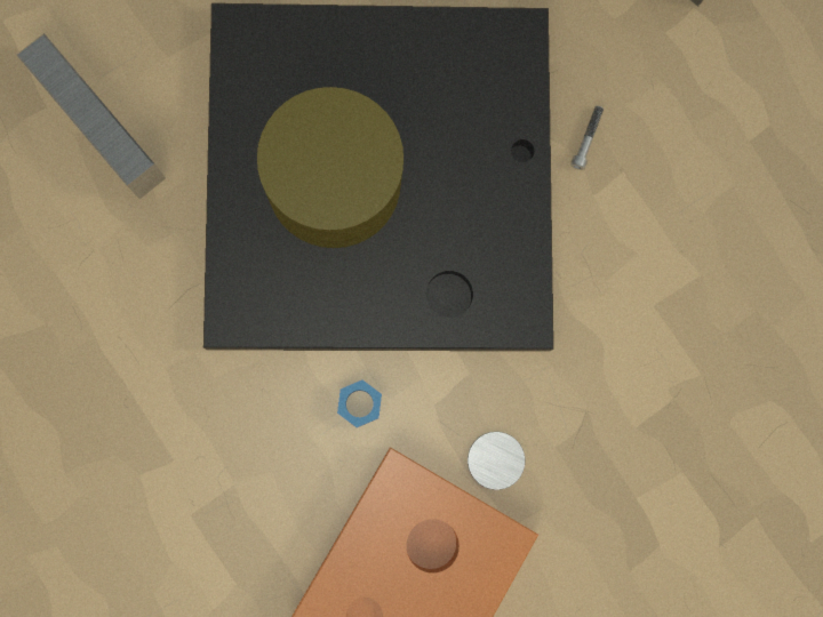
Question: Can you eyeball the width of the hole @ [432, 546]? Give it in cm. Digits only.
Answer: 2.0

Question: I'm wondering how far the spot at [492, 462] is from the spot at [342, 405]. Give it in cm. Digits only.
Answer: 6.2

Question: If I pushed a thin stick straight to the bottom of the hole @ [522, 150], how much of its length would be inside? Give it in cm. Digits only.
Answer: 0.9

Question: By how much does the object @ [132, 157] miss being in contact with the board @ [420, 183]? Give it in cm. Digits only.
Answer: 1.8

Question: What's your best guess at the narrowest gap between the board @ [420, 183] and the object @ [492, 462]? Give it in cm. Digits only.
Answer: 3.1

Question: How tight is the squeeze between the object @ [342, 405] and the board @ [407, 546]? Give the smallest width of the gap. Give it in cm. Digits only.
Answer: 1.2

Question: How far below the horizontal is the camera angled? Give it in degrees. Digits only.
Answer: 83

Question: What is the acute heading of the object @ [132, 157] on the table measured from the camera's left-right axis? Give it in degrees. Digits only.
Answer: 49

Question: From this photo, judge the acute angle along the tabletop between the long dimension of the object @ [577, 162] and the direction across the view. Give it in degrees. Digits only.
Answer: 69

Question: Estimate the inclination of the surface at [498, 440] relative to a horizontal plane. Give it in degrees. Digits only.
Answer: 0

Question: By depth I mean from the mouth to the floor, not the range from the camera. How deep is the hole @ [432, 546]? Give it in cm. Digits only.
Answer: 1.4

